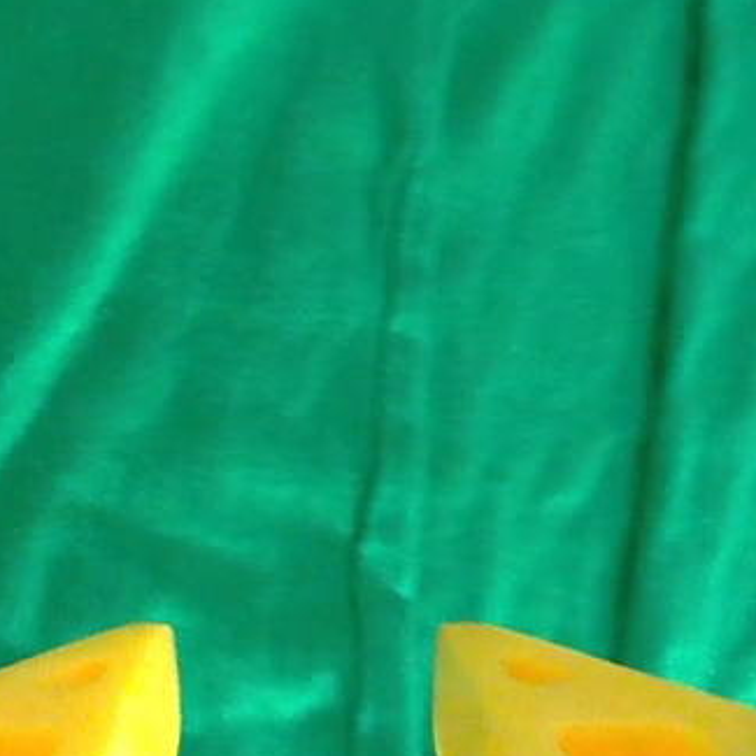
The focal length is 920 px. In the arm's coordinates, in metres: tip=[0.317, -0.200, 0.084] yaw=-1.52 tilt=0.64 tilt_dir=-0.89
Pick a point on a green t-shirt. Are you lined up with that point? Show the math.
Green t-shirt: pixel (382, 231)
Spot straight below the gripper: (96, 513)
Error right in the image ≈ 0.055 m
Error up in the image ≈ 0.045 m
Image right, in the arm's axes = (cos(yaw), sin(yaw)) = (cos(-1.52), sin(-1.52)) = (0.051, -0.999)
Image up, in the arm's axes = (-sin(yaw), cos(yaw)) = (0.999, 0.051)
Move = error right * image right + error up * image up = 0.055 * (0.051, -0.999) + 0.045 * (0.999, 0.051) = (0.048, -0.053) m
Goal = tip + move = (0.317, -0.200) + (0.048, -0.053) = (0.365, -0.253) m
Distance to move = sqrt(0.048^2 + (-0.053)^2) = 0.072 m
Lined up (within 0.02 m)? 0.072 >= 0.02, so no
